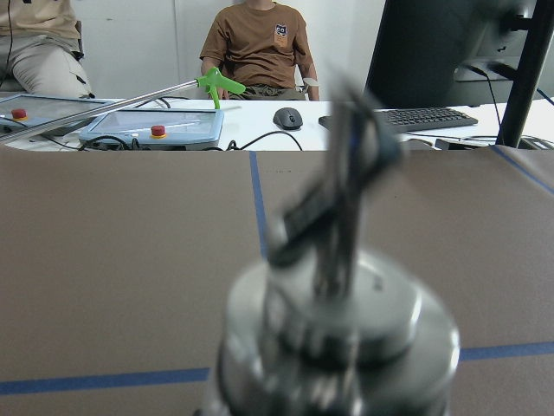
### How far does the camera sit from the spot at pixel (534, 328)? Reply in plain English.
Around 31.8 cm.

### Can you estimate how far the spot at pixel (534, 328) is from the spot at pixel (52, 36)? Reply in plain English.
Around 166.4 cm.

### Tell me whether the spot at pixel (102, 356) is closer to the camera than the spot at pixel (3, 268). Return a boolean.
true

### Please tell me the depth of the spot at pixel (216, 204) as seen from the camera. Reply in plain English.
The spot at pixel (216, 204) sits about 47.0 cm away.

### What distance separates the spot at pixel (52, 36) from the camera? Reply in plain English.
About 143.1 cm from the camera.

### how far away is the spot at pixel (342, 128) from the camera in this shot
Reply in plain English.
I'd estimate 16.8 cm.

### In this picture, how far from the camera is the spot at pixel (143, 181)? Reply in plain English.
Around 51.2 cm.

